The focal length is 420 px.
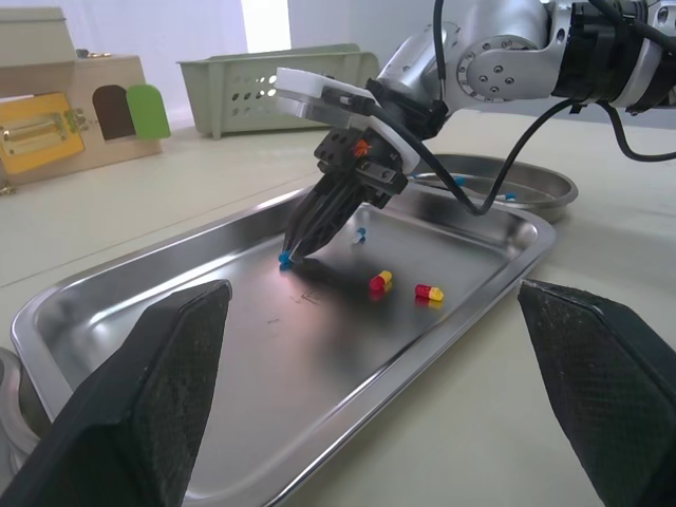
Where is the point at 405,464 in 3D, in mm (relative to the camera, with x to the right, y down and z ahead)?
(24, 80, 159)

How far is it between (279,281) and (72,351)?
123 millimetres

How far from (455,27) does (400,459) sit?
26.3 cm

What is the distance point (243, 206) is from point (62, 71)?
1.013 ft

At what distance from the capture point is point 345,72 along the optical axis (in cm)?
62.2

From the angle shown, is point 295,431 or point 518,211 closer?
point 295,431

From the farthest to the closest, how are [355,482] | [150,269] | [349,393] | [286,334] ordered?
[150,269] → [286,334] → [349,393] → [355,482]

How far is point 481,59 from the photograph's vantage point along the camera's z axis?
264 millimetres

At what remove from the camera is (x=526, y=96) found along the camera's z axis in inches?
10.84

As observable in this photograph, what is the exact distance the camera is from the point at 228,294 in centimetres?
10.1

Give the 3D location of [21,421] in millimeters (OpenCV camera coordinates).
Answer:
(-126, 65, 159)

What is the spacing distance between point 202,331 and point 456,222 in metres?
0.28

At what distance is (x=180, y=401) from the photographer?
70 millimetres

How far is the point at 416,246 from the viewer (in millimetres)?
314

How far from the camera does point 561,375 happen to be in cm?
8.4

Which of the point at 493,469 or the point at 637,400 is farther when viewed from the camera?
the point at 493,469

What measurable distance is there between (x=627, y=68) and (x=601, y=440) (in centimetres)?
26.0

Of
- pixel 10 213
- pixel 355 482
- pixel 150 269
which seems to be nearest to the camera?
pixel 355 482

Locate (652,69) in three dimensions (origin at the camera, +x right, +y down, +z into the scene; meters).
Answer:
(0.182, -0.110, 0.242)

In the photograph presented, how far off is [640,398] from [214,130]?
684 mm

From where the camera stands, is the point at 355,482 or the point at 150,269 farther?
the point at 150,269

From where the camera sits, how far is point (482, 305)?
0.21 meters

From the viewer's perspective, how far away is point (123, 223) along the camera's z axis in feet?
1.24
